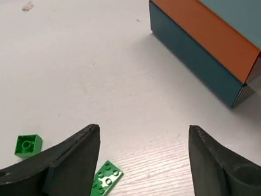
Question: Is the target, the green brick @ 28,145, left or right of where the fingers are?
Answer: left

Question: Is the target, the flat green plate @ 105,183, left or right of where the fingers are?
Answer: left

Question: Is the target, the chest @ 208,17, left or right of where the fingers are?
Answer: right

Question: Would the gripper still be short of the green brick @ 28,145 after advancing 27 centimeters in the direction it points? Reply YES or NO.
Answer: NO

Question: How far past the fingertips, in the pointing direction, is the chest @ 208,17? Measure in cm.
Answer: 21.7 centimeters

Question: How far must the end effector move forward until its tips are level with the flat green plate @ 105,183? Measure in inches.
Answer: 2.4 inches

